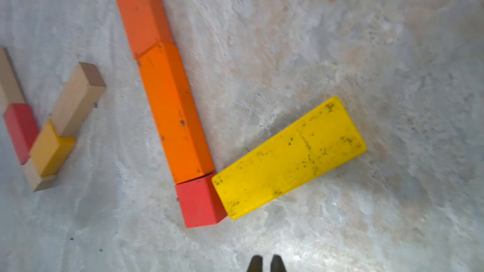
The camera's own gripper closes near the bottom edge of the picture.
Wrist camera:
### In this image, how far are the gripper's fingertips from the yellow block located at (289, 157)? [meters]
0.052 meters

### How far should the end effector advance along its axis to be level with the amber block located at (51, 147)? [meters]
0.129 meters

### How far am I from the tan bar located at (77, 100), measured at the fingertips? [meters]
0.214 meters

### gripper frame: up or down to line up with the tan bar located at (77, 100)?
Up

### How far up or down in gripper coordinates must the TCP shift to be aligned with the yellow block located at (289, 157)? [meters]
Up by 0.027 meters

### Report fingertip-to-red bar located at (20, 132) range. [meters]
0.315 meters

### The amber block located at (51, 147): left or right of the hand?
Left

